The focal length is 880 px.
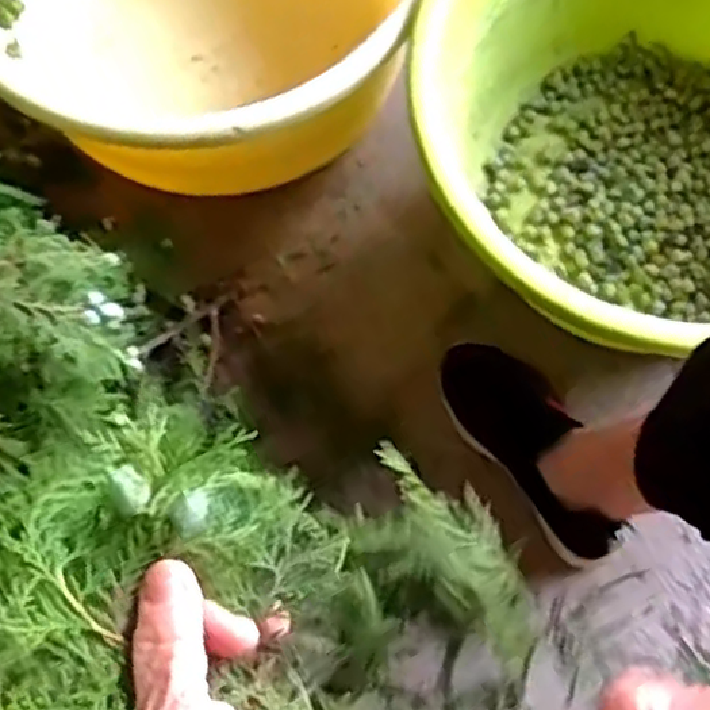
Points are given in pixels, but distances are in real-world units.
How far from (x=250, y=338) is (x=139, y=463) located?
18.3 centimetres

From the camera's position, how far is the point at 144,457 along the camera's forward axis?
0.738m

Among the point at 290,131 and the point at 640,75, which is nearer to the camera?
the point at 290,131

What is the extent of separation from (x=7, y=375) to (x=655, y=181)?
1.981 feet

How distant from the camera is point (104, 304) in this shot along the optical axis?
0.687 meters

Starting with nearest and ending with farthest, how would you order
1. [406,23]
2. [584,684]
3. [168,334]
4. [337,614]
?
[584,684] → [337,614] → [406,23] → [168,334]

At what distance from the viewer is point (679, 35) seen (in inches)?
35.36

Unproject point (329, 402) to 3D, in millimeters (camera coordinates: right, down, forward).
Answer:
(-23, 48, 853)

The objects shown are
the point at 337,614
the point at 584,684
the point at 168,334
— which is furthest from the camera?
the point at 168,334

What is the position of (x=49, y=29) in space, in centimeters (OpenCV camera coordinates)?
(-29.9, -31.7, 96.3)

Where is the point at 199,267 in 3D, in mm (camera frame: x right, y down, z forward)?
(-148, -80, 888)

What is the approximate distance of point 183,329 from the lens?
0.851 m

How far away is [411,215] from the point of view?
0.881 meters

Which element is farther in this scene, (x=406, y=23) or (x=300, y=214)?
(x=300, y=214)

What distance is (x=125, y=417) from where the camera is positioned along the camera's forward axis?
0.757m

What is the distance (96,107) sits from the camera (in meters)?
0.986

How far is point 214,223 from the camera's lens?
90.9 cm

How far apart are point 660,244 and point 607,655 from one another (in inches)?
20.13

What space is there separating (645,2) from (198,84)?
1.522 ft

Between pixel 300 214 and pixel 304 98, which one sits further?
pixel 300 214

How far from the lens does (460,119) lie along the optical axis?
833 mm

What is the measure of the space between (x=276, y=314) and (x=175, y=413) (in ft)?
0.481

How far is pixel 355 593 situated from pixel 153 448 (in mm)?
292
